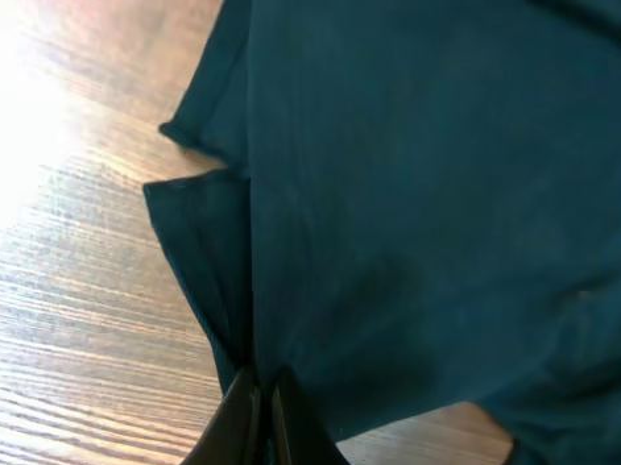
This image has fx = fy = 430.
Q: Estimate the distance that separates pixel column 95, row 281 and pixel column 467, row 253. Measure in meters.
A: That's roughly 0.225 m.
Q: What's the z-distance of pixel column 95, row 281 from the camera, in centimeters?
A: About 22.1 cm from the camera.
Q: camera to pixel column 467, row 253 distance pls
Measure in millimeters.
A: Roughly 283 mm.
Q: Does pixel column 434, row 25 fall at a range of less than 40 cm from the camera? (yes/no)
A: Yes.
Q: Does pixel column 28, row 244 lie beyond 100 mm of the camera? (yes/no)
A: Yes.
